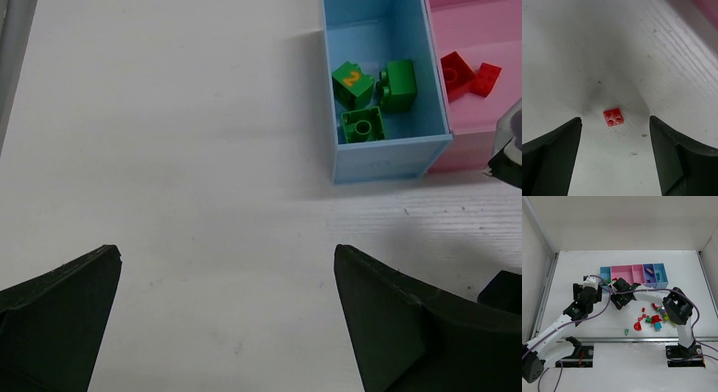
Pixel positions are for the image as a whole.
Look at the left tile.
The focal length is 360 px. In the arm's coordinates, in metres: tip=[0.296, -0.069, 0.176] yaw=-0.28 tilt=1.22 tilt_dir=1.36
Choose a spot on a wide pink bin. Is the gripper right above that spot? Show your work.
Wide pink bin: pixel (504, 32)
Spot straight below the gripper: (269, 294)
Gap right in the image ≈ 0.217 m
Gap up in the image ≈ 0.219 m
Image right, in the arm's axes = (cos(yaw), sin(yaw)) = (cos(-0.28), sin(-0.28)) = (0.961, -0.276)
Image up, in the arm's axes = (-sin(yaw), cos(yaw)) = (0.276, 0.961)
Move = gap right * image right + gap up * image up = 0.217 * (0.961, -0.276) + 0.219 * (0.276, 0.961) = (0.269, 0.151) m
Target = tip + move = (0.296, -0.069) + (0.269, 0.151) = (0.565, 0.082) m
Distance to move = sqrt(0.269^2 + 0.151^2) = 0.308 m
Lined up (within 0.02 m)? 0.308 >= 0.02, so no
